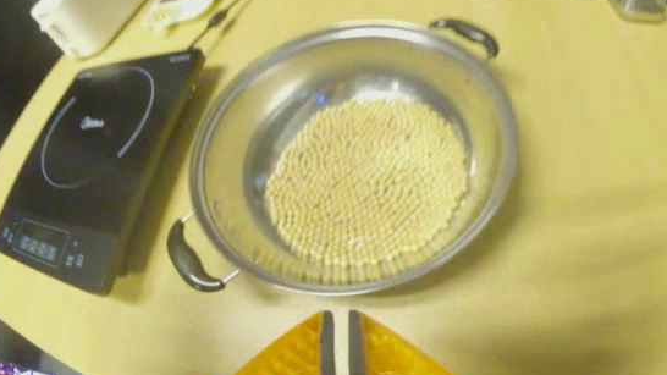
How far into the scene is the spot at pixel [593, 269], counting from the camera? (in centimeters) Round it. 26 centimeters
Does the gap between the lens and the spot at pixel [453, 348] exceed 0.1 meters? yes
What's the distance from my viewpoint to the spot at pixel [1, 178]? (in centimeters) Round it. 52 centimeters
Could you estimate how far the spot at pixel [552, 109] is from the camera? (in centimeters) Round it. 35 centimeters
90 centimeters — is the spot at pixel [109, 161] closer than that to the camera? yes
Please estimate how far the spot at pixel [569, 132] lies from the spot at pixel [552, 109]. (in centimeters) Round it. 4 centimeters
